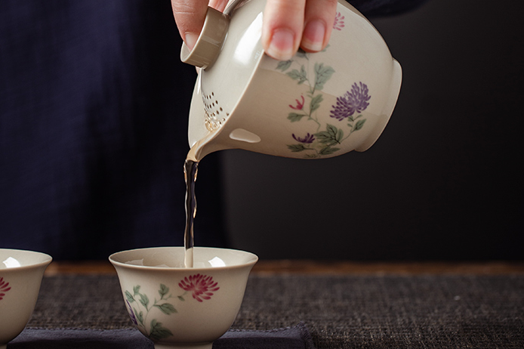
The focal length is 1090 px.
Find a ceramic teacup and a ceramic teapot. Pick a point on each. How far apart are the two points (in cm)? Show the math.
Ceramic teacup: at (182, 294), depth ≈ 48.9 cm
Ceramic teapot: at (289, 87), depth ≈ 47.7 cm
Difference in the image plane ≈ 10.5 cm
Depth difference = 48.9 - 47.7 = 1.2 cm
Straight-line distance = √(difference in the image plane² + depth difference²) = √(10.5² + 1.2²) = 10.6 cm
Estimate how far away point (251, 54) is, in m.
0.478
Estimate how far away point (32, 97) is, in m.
0.809
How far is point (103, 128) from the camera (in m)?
0.800
